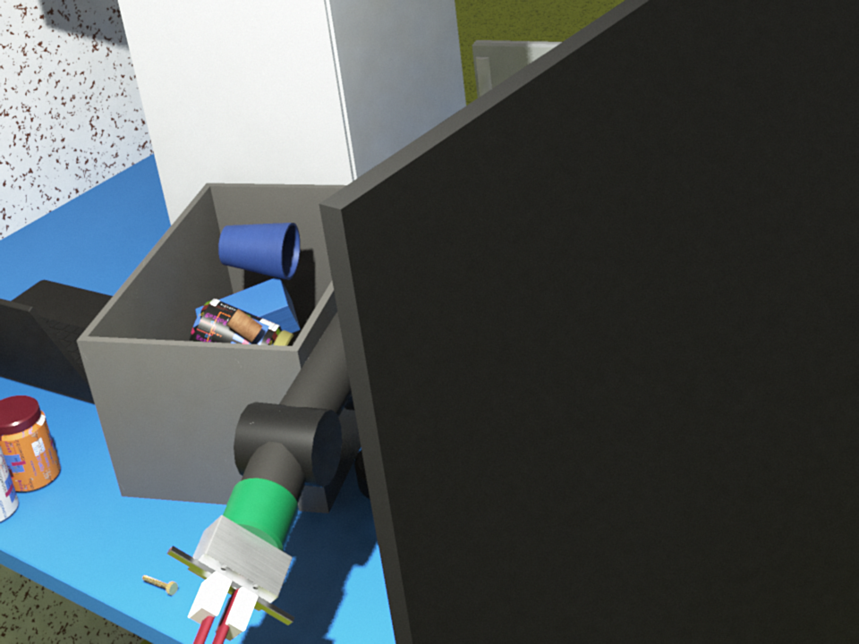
(1) The cup near (261, 248) is how far from the camera (feet)? Number only.
Solution: 5.8
(2) What's the distance between the bolt near (169, 587) and the cylinder near (244, 326) (feet)? Number only.
Solution: 1.0
(3) how far away is the surface at (407, 297) from the surface at (157, 589)
Give it in feet. Number only.
Solution: 2.1
(4) Next: depth of the surface at (307, 288) minus depth of the bolt near (169, 587). Give it in feet. Number only.
Solution: 1.3
(5) What's the as-the-crow-flies distance from the surface at (307, 288) to the surface at (479, 448) (feet)? Number only.
Solution: 2.5
(6) Measure how far the cup near (261, 248) and the surface at (276, 327) are from each other. Give it in feet. Number only.
Solution: 0.4
